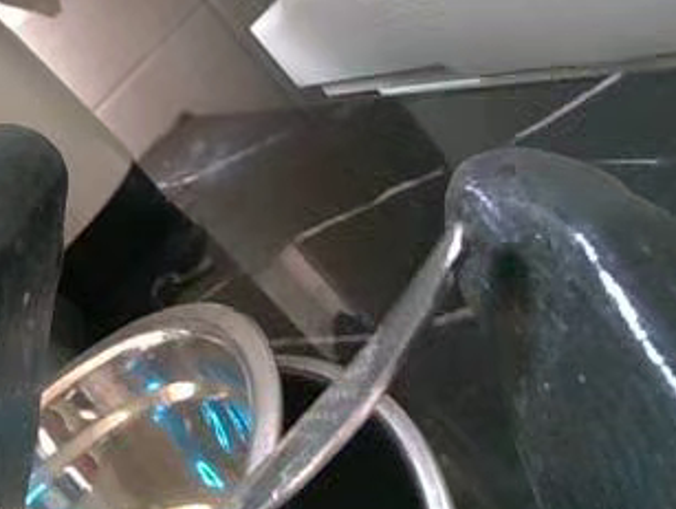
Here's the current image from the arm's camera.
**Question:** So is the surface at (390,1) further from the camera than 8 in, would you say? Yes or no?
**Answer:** Yes.

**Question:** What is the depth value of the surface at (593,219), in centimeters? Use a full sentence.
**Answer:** The surface at (593,219) has a depth from the camera of 7.7 cm.

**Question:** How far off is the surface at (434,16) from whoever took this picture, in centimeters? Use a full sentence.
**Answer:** The range from the camera to the surface at (434,16) is 38.0 cm.

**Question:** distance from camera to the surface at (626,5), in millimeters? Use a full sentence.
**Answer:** Relative to the camera, the surface at (626,5) sits at a depth of 290 mm.

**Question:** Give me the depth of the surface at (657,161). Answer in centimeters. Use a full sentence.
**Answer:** Along the camera's viewing axis, the surface at (657,161) is 24.1 cm out.

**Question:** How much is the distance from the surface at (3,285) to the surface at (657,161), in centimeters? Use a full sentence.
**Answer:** The surface at (3,285) and the surface at (657,161) are 20.7 cm apart.

